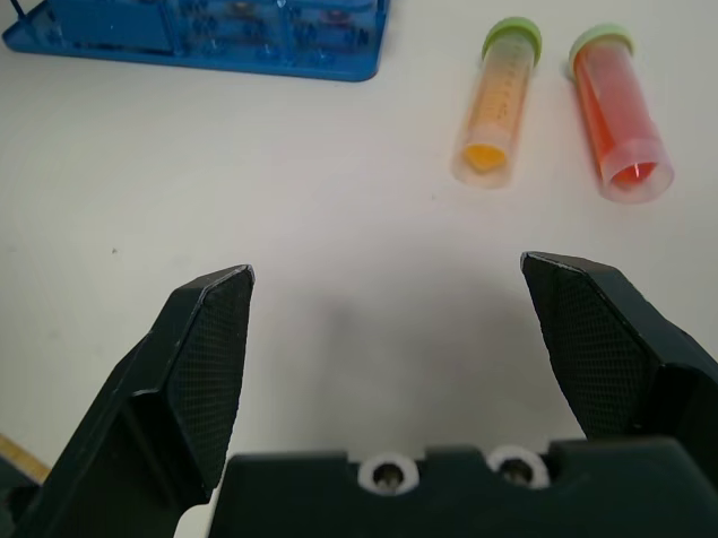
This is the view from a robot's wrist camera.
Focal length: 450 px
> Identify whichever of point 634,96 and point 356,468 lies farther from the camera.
point 634,96
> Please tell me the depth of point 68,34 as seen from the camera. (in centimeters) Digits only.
26.9
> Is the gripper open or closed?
The gripper is open.
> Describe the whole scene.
Two dark gripper fingers reach over a mostly empty white surface. Two translucent tubes with green caps, one orange-yellow and one red, lie at the upper right. Part of a blue translucent plastic object is visible at the top left.
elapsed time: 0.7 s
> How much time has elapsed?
0.7 s has elapsed.
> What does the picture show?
A gripper's view of a white surface with two green-capped tubes and part of a blue translucent plastic object.
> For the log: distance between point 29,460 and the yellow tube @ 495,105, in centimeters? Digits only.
24.3
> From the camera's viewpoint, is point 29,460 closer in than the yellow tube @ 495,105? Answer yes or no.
Yes
